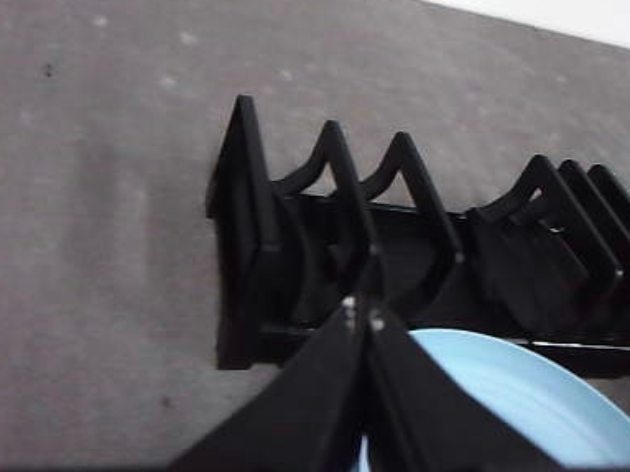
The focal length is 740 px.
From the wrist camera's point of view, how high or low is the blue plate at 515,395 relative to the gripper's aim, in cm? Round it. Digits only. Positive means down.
+17
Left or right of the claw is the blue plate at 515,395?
right
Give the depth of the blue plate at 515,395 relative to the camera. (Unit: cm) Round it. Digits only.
38
